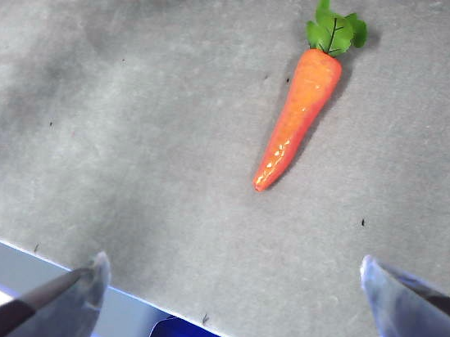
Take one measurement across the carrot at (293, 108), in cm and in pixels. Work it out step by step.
True size ≈ 16.5 cm
Opposite edges: (253, 181), (345, 16)
Size in the image = √((345 − 253)² + (181 − 16)²) = 189 px
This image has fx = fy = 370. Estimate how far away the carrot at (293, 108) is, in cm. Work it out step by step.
Depth = focal length × true size / size in the image = 370 × 16.5 / 189 = 32.3 cm
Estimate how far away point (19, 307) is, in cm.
9.2
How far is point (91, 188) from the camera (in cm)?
41.5
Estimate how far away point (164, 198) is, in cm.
38.3
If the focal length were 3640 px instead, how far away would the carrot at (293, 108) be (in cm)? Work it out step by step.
Depth = focal length × true size / size in the image = 3640 × 16.5 / 189 = 317.8 cm
